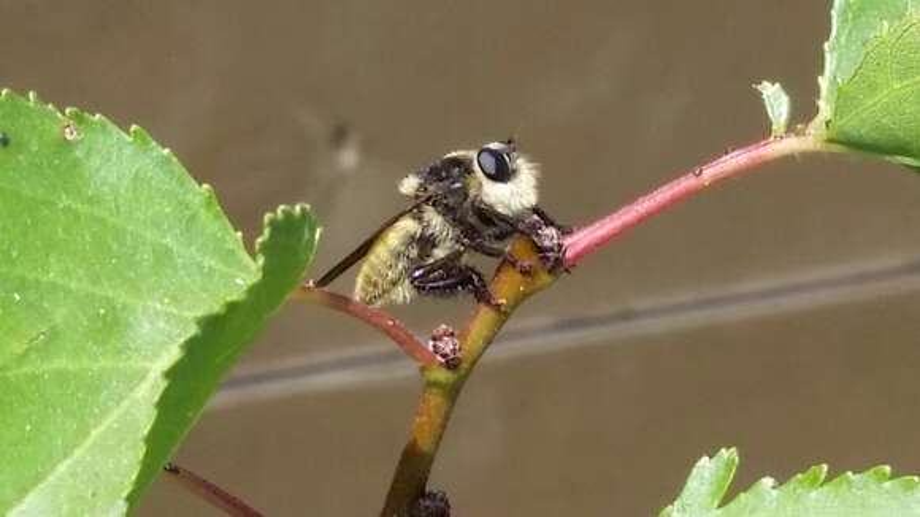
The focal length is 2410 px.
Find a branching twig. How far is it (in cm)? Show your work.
Pixel: (371, 321)
Edges: (302, 286), (437, 359)
Size in pixels = sqrt((437 - 302)**2 + (359 - 286)**2) = 153 px
Real size ~ 1.1 cm
Depth = focal length * real size / size in pixels = 2410 * 1.1 / 153 = 17.3 cm
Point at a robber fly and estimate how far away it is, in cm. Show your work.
Pixel: (454, 229)
Edges: (318, 286), (536, 178)
Size in pixels = sqrt((536 - 318)**2 + (286 - 178)**2) = 243 px
Real size ~ 2.3 cm
Depth = focal length * real size / size in pixels = 2410 * 2.3 / 243 = 22.8 cm
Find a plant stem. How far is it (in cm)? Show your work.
Pixel: (682, 192)
Edges: (565, 246), (809, 135)
Size in pixels = sqrt((809 - 565)**2 + (246 - 135)**2) = 268 px
Real size ~ 1.9 cm
Depth = focal length * real size / size in pixels = 2410 * 1.9 / 268 = 17.1 cm
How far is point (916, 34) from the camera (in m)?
0.174
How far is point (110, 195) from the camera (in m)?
0.174
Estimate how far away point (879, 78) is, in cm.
17.5
